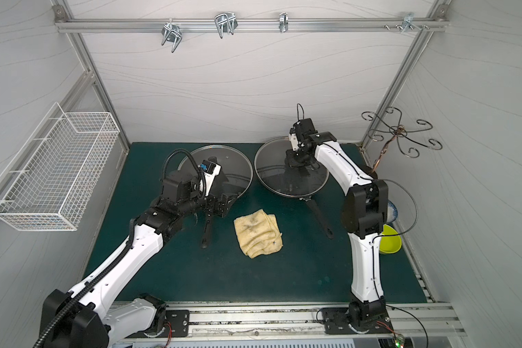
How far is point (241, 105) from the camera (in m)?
1.112
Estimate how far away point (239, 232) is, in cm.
92.6
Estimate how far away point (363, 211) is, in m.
0.585
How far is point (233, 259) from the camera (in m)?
0.882
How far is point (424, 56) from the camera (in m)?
0.909
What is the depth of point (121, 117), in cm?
113.2
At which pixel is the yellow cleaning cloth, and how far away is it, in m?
(258, 233), 0.923 m
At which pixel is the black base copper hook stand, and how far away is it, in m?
(394, 129), 0.844 m
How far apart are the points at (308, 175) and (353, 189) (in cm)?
31.4
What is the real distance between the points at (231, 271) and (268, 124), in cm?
70.5
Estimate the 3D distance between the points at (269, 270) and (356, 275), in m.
0.291
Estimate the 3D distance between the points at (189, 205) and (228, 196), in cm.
10.9
